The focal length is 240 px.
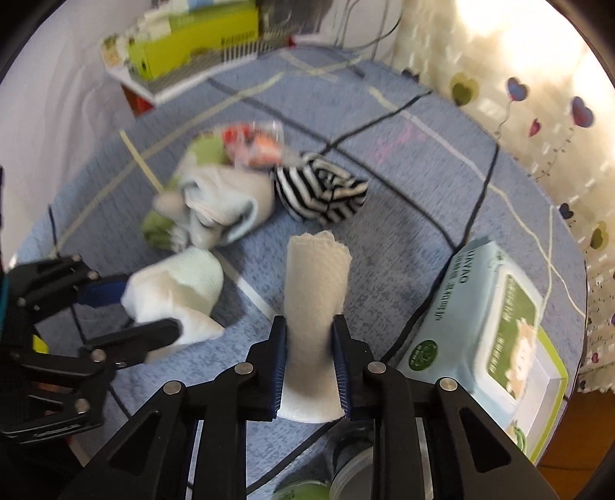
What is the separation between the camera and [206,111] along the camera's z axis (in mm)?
244

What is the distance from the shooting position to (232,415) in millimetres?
55

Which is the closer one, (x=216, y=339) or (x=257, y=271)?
(x=216, y=339)

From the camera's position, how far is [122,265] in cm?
16.7

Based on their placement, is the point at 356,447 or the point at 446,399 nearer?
the point at 446,399

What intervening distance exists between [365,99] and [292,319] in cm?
31.9

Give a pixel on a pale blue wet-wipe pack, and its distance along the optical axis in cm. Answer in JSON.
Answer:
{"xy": [488, 319], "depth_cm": 10.9}

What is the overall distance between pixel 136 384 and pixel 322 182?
0.22 meters

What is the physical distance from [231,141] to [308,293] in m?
0.14

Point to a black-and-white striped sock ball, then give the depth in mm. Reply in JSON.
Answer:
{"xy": [323, 192], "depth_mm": 166}

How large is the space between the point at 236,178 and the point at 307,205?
2.13 inches

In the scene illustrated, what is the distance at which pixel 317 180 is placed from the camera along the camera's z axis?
0.17 metres

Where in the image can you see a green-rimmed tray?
(549, 389)

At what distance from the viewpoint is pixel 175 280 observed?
0.386 feet

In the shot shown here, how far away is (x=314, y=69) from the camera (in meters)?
0.30

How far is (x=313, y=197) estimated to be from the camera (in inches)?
6.60

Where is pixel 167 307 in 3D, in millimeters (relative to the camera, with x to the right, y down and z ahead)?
(-72, 24, 106)

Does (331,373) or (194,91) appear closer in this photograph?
(331,373)

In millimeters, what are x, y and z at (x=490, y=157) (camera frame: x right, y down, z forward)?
(297, -168, 268)

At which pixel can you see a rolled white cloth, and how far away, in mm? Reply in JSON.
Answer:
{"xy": [315, 300], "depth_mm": 112}

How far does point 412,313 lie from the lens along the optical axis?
17.1 cm
